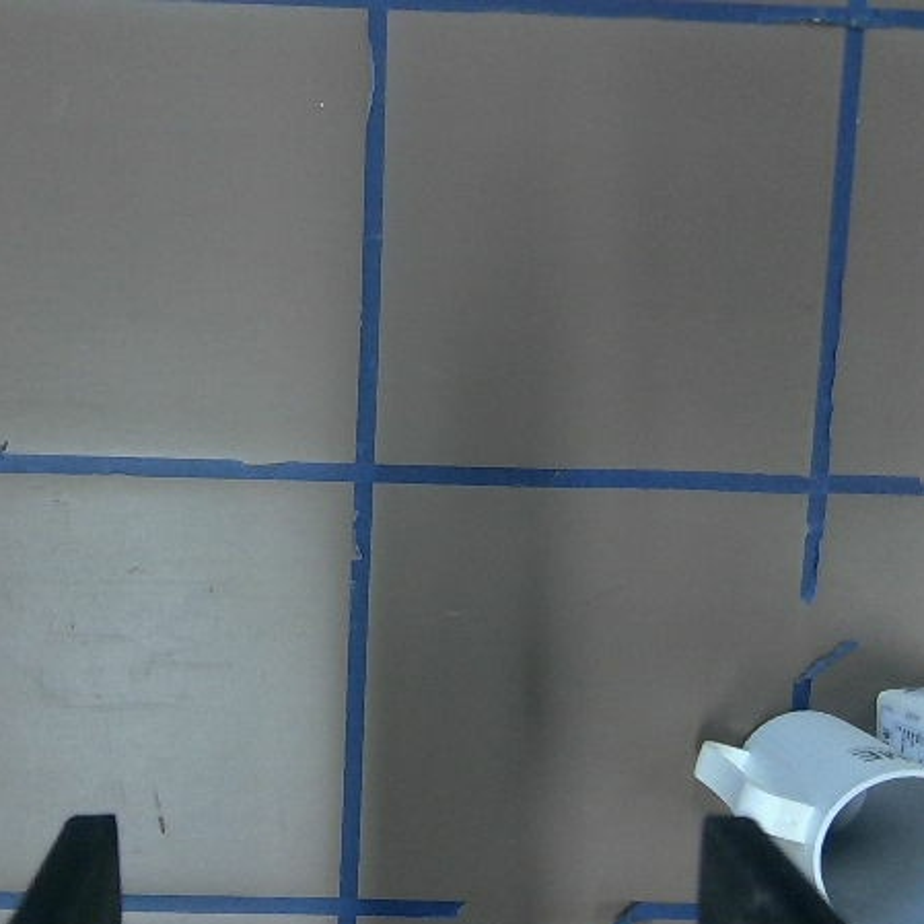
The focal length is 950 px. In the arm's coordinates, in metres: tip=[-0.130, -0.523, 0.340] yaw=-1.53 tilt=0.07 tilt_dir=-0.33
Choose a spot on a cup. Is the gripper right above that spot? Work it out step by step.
Cup: at (883, 832)
Where the gripper would land: (341, 575)
Error right in the image ≈ 0.275 m
Error up in the image ≈ -0.135 m
Image right, in the arm's axes = (cos(yaw), sin(yaw)) = (cos(-1.53), sin(-1.53)) = (0.041, -0.999)
Image up, in the arm's axes = (-sin(yaw), cos(yaw)) = (0.999, 0.041)
Move = error right × image right + error up × image up = 0.275 × (0.041, -0.999) + (-0.135) × (0.999, 0.041) = (-0.124, -0.280) m
Goal = tip + move = (-0.130, -0.523) + (-0.124, -0.280) = (-0.254, -0.803) m
Distance to move = √((-0.124)² + (-0.280)²) = 0.306 m
Lined up (within 0.02 m)? 0.306 ≥ 0.02, so no
